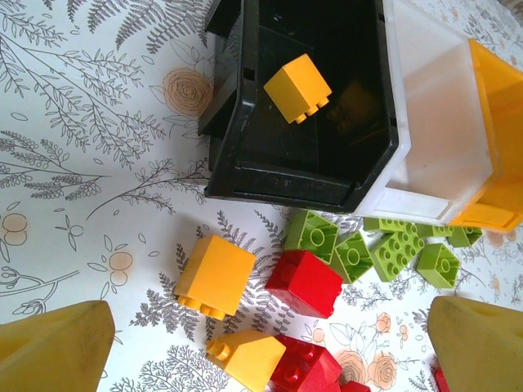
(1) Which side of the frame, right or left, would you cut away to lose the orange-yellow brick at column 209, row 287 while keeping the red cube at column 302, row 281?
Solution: left
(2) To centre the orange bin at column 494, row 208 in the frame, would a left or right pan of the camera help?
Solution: right
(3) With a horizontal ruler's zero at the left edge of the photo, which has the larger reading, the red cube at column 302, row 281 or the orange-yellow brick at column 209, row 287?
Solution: the red cube
